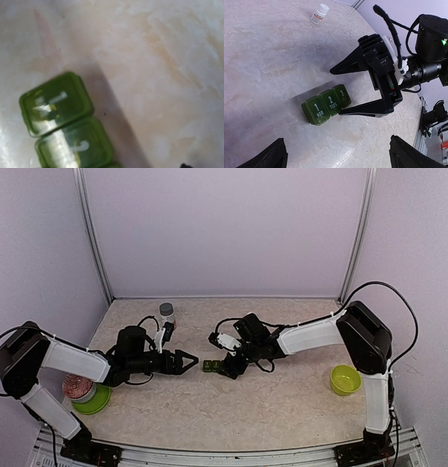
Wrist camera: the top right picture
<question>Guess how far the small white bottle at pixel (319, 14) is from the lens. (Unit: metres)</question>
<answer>Estimated at 0.300 metres.</answer>
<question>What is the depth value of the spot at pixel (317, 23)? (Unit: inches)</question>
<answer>About 12.8 inches from the camera.</answer>
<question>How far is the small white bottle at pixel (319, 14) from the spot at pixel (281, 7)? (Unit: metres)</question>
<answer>It comes to 0.114 metres.</answer>
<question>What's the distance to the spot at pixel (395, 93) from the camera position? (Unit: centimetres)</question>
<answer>The depth is 16.5 centimetres.</answer>
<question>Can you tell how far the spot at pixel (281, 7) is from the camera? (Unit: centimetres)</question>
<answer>28.0 centimetres or so.</answer>
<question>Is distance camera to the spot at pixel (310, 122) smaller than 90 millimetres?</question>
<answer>No.</answer>
